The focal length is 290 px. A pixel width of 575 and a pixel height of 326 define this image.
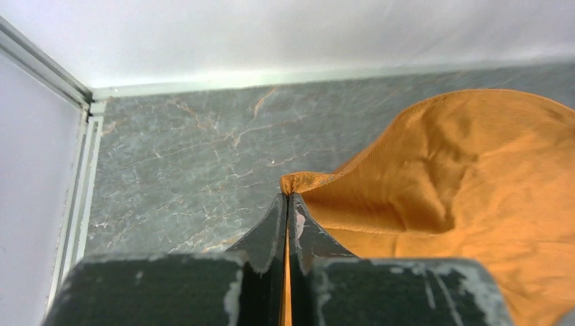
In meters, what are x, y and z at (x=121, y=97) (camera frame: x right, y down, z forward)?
(-0.318, -0.124, 0.542)

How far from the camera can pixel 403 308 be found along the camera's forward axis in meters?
0.03

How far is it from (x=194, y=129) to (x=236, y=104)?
0.279 feet

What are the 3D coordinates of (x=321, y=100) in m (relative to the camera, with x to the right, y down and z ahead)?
(0.052, -0.115, 0.528)

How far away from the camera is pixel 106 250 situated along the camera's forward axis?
452mm

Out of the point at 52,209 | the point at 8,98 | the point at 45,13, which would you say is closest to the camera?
the point at 45,13

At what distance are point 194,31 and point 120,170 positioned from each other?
0.26 m

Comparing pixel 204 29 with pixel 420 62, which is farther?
pixel 420 62

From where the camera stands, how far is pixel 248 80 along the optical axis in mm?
544

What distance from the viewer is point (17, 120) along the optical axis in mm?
444

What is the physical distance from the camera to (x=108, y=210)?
1.550ft

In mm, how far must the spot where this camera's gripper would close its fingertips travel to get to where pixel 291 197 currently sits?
12

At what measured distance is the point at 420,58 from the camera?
542mm

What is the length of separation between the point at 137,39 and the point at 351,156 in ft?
1.27

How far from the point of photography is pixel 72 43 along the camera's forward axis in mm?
454

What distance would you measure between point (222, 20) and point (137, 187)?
29.8 centimetres

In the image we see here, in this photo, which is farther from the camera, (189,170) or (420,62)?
(420,62)

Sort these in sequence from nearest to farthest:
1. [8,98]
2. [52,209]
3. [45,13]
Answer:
[45,13] → [8,98] → [52,209]

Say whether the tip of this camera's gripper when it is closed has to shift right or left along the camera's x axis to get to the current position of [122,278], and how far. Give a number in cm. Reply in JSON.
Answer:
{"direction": "left", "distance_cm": 1.7}

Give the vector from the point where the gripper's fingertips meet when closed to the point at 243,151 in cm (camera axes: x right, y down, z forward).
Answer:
(-8.1, -4.1, 35.1)

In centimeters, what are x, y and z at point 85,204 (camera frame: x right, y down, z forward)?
(-34.3, 6.6, 48.1)

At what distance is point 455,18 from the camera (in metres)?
0.46

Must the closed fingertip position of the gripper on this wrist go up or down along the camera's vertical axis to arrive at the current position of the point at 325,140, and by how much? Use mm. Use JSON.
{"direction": "up", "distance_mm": 58}

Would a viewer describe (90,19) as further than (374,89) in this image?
No

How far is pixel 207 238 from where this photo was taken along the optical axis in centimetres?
45.5

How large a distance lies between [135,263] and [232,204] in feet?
1.47

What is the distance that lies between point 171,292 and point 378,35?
0.53 meters
